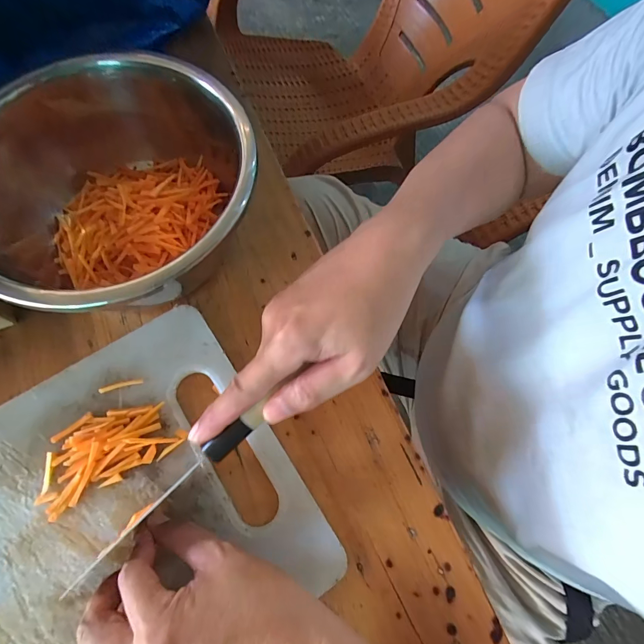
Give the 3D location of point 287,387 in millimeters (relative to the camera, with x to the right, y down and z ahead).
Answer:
(-21, 40, 221)

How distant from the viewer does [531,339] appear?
287mm

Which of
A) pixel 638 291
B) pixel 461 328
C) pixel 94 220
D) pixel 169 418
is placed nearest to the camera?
pixel 638 291

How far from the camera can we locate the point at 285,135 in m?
0.857

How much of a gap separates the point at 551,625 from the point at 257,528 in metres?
0.366

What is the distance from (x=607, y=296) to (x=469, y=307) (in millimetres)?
137

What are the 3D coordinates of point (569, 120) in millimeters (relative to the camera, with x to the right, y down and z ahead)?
(181, -148, 286)

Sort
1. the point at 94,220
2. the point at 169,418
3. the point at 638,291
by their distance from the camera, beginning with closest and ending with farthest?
the point at 638,291 → the point at 169,418 → the point at 94,220

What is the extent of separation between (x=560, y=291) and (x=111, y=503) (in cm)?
35.3

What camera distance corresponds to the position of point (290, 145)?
0.842 m

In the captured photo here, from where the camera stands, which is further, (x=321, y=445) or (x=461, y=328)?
(x=461, y=328)

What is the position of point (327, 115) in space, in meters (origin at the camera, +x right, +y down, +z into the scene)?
(0.009, -0.503, 0.919)

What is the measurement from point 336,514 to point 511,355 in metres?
0.189

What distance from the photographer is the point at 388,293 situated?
21.8 centimetres

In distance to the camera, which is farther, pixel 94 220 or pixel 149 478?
pixel 94 220

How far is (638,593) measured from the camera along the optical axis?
21.2cm

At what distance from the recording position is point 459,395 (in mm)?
370

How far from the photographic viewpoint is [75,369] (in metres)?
0.302

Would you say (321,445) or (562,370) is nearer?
(562,370)

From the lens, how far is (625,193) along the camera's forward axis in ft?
0.718

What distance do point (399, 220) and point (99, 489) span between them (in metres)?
0.291

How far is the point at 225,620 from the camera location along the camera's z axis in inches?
7.69

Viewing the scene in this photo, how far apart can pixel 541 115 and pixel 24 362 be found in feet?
1.577
